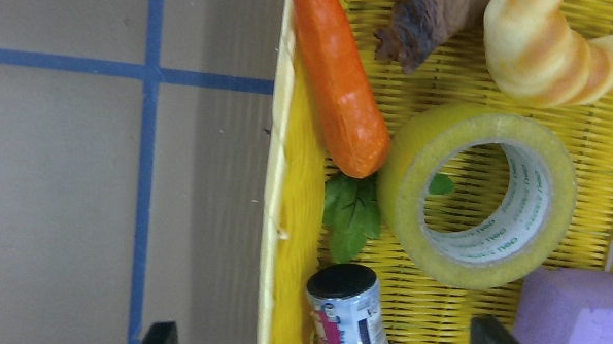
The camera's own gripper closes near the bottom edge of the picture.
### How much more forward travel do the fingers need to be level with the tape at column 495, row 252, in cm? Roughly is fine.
14 centimeters.

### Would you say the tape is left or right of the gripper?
Right.

